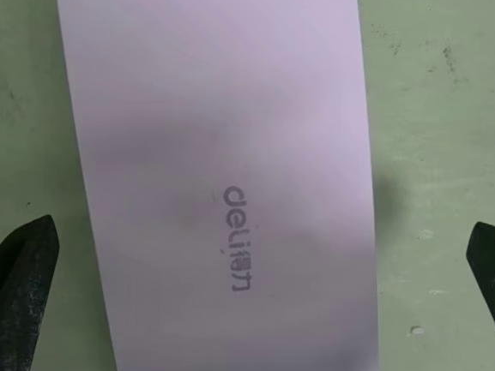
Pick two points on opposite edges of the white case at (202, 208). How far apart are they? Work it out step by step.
Real size ≈ 6.0 cm
Edge pixels: (90, 219), (372, 192)
Apparent size = √((372 - 90)² + (219 - 192)²) = 283 px
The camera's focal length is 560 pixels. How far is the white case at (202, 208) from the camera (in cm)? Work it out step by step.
Depth = focal length × real size / apparent size = 560 × 6.0 / 283 = 11.9 cm
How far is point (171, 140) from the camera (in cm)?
11.2
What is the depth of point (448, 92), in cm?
14.5
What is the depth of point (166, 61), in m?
0.110
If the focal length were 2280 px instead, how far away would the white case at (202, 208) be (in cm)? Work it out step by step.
Depth = focal length × real size / apparent size = 2280 × 6.0 / 283 = 48.3 cm
